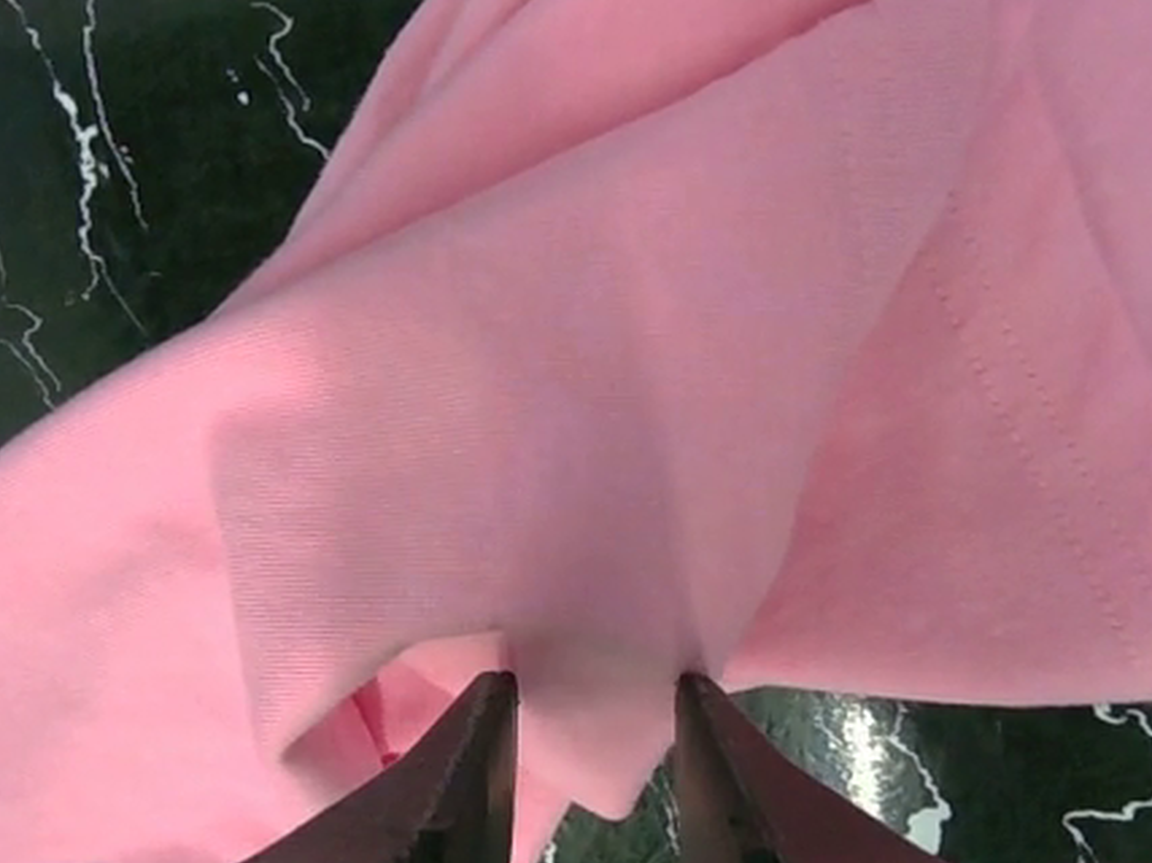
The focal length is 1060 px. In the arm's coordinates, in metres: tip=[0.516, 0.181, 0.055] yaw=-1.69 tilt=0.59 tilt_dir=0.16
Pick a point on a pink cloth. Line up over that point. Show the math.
Pink cloth: pixel (867, 298)
Spot straight below the gripper: (603, 676)
Offset right in the image ≈ 0.035 m
Offset up in the image ≈ 0.054 m
Image right, in the arm's axes = (cos(yaw), sin(yaw)) = (cos(-1.69), sin(-1.69)) = (-0.119, -0.993)
Image up, in the arm's axes = (-sin(yaw), cos(yaw)) = (0.993, -0.119)
Move = offset right × image right + offset up × image up = 0.035 × (-0.119, -0.993) + 0.054 × (0.993, -0.119) = (0.049, -0.041) m
Goal = tip + move = (0.516, 0.181) + (0.049, -0.041) = (0.565, 0.140) m
Length of the move = √(0.049² + (-0.041)²) = 0.064 m
Lined up already (within 0.02 m)? 0.064 ≥ 0.02, so no
